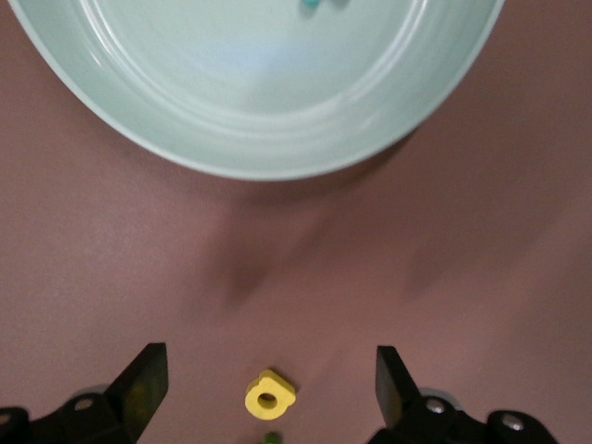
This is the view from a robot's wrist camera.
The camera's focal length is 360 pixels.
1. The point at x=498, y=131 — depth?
about 178 millimetres
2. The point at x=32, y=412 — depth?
about 202 millimetres
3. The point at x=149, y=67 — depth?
about 155 millimetres
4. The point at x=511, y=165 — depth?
about 182 millimetres
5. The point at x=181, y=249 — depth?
about 184 millimetres
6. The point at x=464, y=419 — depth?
about 103 millimetres
